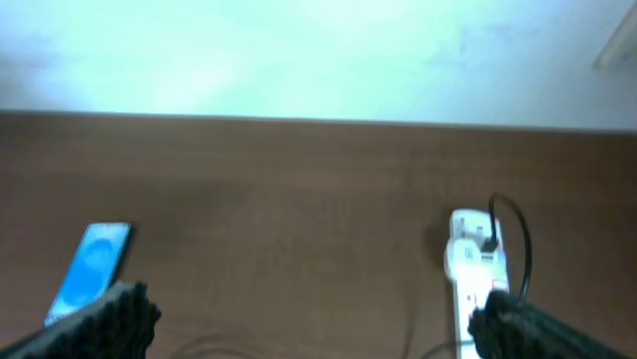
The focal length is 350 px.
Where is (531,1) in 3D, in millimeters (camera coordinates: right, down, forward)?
(271, -226, 437)

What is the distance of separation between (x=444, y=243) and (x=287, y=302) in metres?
0.239

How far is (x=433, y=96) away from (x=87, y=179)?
0.629 metres

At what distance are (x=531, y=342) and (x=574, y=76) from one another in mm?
590

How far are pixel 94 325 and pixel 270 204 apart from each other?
0.497 m

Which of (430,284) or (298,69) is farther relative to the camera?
(298,69)

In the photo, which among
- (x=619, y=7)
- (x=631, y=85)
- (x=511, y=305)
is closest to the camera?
(x=511, y=305)

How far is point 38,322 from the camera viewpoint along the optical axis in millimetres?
487

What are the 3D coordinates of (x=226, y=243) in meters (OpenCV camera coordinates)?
(-0.140, 0.097, 0.535)

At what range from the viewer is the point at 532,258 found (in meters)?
0.484

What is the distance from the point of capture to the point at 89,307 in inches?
2.97

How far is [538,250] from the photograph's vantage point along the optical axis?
1.605 feet

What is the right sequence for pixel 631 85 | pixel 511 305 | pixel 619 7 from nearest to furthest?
1. pixel 511 305
2. pixel 619 7
3. pixel 631 85

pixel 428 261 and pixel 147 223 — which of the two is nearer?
pixel 428 261

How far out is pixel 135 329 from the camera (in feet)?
0.283

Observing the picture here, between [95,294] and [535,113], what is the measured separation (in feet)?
2.447

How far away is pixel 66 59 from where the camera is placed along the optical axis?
2.038 feet

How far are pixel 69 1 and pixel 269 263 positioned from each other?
0.500 m

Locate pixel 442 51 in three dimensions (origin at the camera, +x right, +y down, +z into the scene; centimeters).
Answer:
(18.4, -19.0, 51.4)

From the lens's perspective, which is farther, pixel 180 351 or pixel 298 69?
pixel 298 69

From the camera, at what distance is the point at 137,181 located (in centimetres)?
61.6

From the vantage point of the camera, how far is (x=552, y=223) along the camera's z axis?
51.1 cm

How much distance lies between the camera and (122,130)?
0.693m
